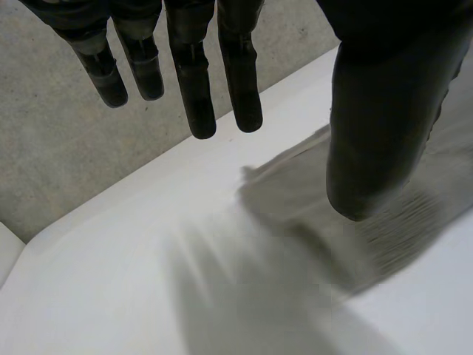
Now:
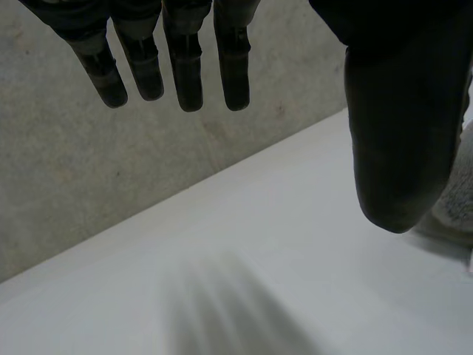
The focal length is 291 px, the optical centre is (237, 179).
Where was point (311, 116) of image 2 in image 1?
[334, 37]
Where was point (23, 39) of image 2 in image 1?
out of view
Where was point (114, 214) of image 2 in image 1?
[147, 151]
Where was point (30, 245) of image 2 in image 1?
[71, 187]
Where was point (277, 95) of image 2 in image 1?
[299, 15]
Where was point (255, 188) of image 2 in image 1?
[295, 105]
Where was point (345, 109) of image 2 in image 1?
hidden
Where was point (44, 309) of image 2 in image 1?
[111, 230]
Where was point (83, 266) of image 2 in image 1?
[133, 194]
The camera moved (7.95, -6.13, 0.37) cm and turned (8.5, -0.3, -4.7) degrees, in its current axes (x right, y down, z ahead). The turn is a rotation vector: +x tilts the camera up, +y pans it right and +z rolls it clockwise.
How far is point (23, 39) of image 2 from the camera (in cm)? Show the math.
In image 1: out of view, so can't triangulate
Estimated depth ≈ 53.0 cm
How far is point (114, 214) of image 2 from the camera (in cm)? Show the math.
In image 1: (147, 151)
Lens distortion: small
Without the rotation = (147, 151) rotated by (-8.5, 0.3, 4.7) degrees = (150, 187)
Shift in x = 150 - 114 = 36 px
Pixels from centre = 150 - 237 = -87 px
Depth = (focal length * move right - pixels from centre * move ahead) / shift = (291 * 7.95 - (-87) * 0.37) / 36 = (2313.45 - (-32.19)) / 36 = 2345.64 / 36 = 65.2 cm
